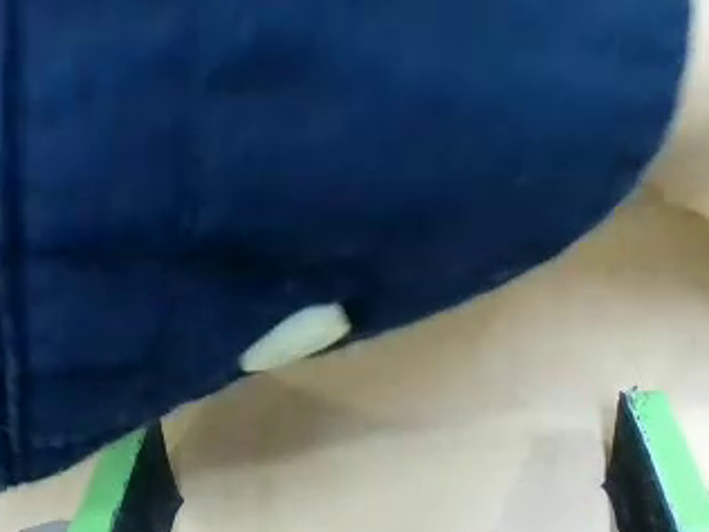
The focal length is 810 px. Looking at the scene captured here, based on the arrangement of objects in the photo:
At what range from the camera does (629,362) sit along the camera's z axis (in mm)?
153

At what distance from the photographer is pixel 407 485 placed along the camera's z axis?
0.494 feet

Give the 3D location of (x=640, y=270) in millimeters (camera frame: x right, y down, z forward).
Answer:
(59, 2, 161)

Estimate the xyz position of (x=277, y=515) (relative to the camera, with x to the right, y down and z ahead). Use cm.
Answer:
(-1.4, 4.7, 15.0)

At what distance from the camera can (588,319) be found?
0.157 metres

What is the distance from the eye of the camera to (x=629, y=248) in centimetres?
16.3

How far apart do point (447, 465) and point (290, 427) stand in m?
0.031

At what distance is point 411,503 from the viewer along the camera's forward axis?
14.9 cm

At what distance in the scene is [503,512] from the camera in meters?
0.148

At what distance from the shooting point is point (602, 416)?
149 millimetres

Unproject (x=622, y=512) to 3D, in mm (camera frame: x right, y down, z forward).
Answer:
(47, 44, 135)

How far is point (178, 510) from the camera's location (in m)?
0.150

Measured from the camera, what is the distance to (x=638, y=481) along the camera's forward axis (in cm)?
12.6

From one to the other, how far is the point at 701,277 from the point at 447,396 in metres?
0.060
